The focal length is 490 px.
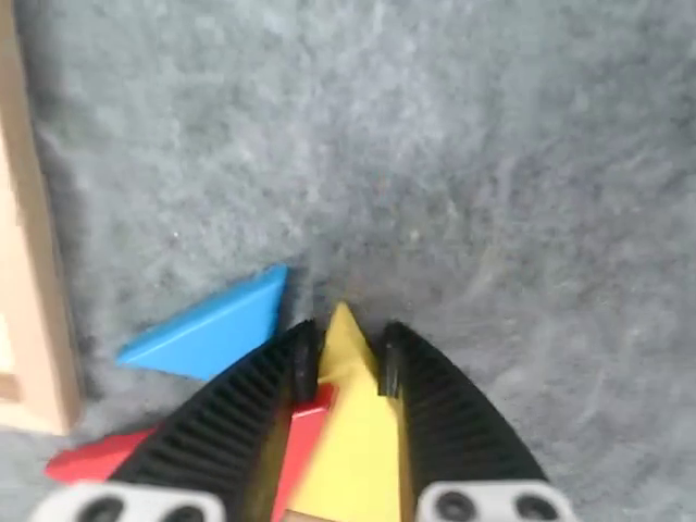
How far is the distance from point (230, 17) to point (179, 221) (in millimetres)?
43

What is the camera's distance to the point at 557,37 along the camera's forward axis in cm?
8.8

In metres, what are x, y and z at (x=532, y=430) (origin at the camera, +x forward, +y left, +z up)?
(0.133, -0.046, -0.045)

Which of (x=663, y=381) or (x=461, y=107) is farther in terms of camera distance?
(x=663, y=381)

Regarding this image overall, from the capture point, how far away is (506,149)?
0.10 meters

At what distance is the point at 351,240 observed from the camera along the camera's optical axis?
10.8 centimetres

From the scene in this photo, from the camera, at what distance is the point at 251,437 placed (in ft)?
0.29

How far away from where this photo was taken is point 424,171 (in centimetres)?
10.0

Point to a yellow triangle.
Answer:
[353,436]

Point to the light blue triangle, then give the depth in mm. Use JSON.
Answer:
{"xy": [212, 324], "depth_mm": 112}

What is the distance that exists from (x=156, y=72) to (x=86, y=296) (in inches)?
2.28

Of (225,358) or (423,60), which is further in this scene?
(225,358)

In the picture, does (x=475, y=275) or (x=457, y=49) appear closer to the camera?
(x=457, y=49)

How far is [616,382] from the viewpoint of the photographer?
4.82 inches

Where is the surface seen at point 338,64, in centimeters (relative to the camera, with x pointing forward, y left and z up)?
(9.2, 0.4, 3.7)

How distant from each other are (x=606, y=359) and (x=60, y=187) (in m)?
0.13

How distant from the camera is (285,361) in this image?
4.26 inches

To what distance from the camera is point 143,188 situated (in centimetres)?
10.5

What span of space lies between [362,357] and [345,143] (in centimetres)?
5.0
